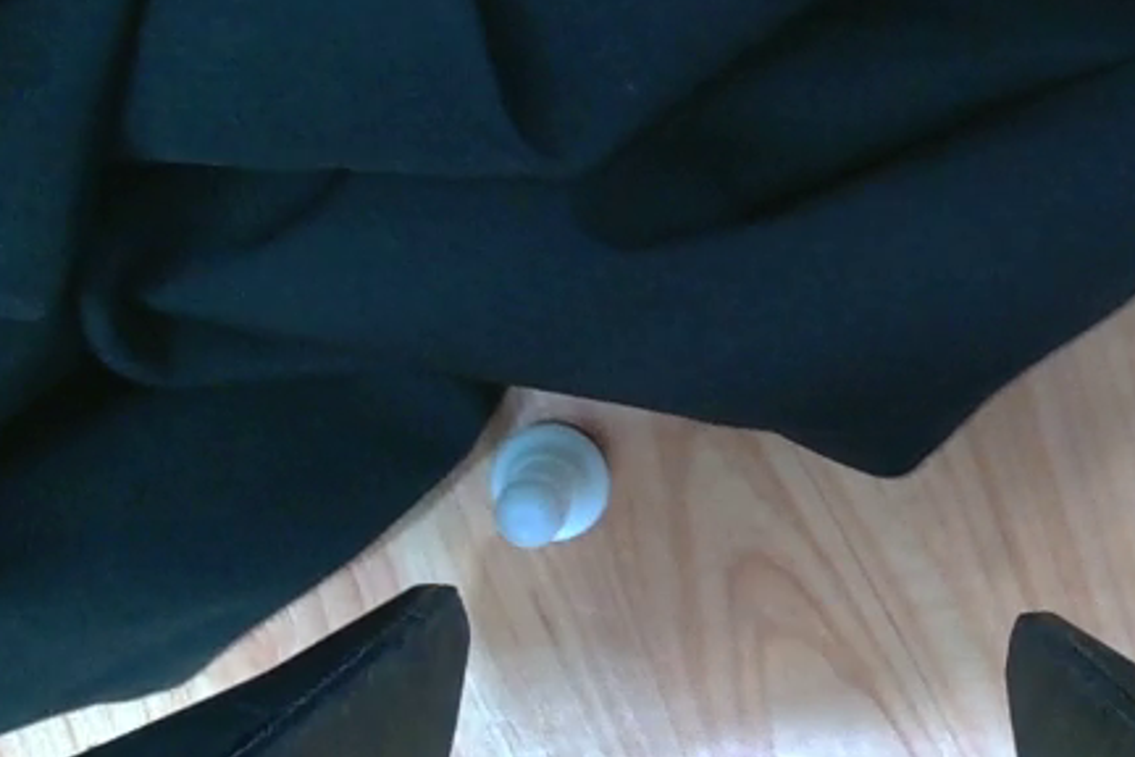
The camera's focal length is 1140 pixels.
In reality, the white pawn located at column 550, row 466 is 0.016 m wide.
The z-distance from the camera to the black cloth located at column 156, row 161 is 0.102 m.
The white pawn located at column 550, row 466 and the black cloth located at column 156, row 161 are 0.063 m apart.
